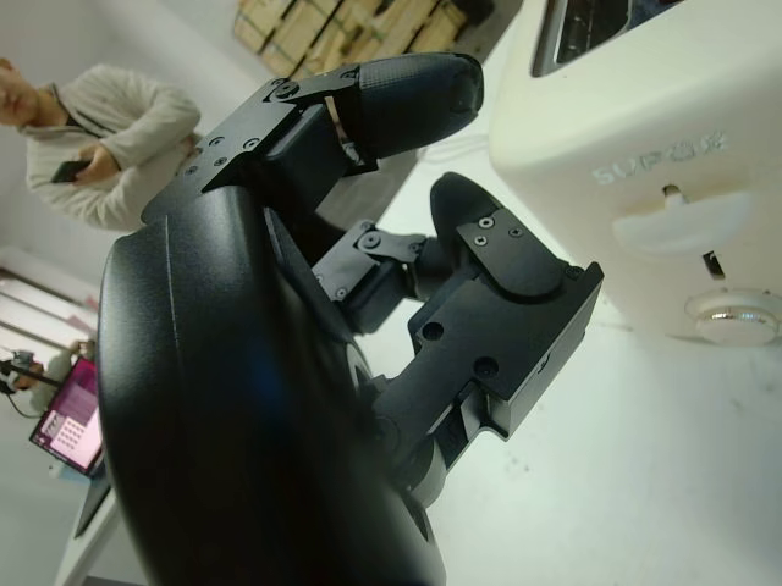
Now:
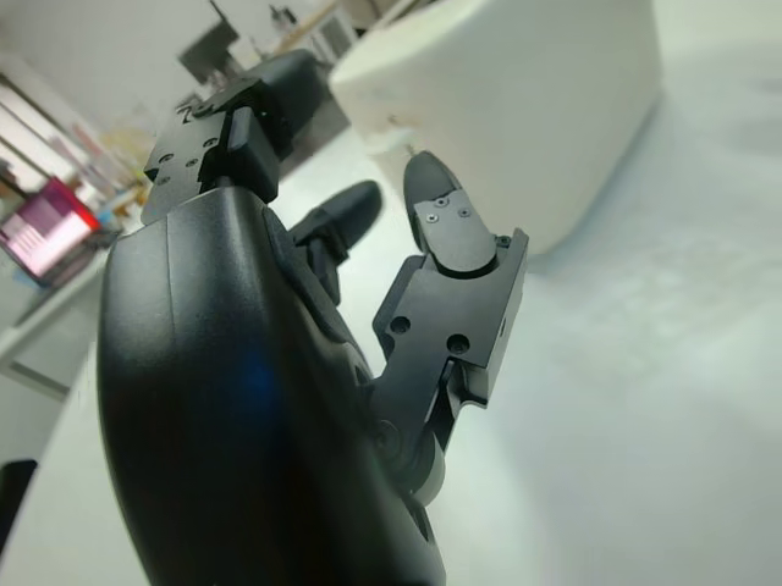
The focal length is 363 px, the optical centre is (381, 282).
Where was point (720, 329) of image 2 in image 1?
out of view
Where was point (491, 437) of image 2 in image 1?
out of view
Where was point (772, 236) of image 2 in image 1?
out of view
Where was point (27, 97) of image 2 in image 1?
[36, 283]
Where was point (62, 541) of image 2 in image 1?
out of view
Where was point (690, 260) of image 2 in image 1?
out of view
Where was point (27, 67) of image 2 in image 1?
[31, 256]
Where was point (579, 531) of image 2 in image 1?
out of view
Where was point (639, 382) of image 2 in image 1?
out of view
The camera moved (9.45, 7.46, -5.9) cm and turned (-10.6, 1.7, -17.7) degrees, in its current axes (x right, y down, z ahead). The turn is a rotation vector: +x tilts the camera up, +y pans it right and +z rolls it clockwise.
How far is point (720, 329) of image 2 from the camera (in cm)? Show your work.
Match in image 1: out of view, so can't triangulate
Estimated depth: about 17.2 cm
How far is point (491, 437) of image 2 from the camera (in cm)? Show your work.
Match in image 1: out of view, so can't triangulate
Estimated depth: about 19.7 cm
